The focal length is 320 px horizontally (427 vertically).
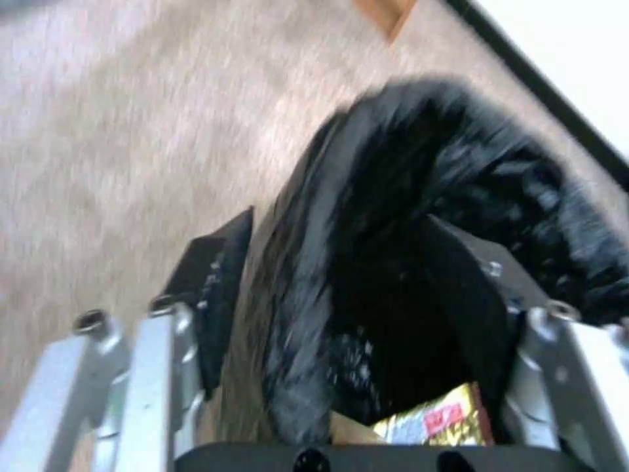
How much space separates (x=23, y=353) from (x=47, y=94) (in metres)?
0.216

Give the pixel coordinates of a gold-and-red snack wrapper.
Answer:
[439, 420]

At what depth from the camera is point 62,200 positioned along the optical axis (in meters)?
0.326

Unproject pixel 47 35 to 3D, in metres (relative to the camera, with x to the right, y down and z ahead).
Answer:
(-0.317, -0.179, 0.378)

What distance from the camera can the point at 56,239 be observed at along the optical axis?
312 mm

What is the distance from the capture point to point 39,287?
0.294 meters

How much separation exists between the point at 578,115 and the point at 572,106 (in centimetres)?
2.7

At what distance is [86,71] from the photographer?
0.384m

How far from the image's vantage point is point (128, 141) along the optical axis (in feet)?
1.235

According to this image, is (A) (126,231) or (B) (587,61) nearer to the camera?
(A) (126,231)

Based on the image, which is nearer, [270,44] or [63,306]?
[63,306]

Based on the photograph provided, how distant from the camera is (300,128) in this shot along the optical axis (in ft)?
1.644

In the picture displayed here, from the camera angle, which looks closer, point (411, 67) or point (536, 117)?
point (411, 67)

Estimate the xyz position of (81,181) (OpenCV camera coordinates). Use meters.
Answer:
(-0.249, -0.044, 0.340)

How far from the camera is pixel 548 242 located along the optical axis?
214 millimetres

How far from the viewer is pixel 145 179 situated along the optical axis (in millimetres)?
370

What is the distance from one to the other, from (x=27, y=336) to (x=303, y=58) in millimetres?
472

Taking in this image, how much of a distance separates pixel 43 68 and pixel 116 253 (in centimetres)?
19.1
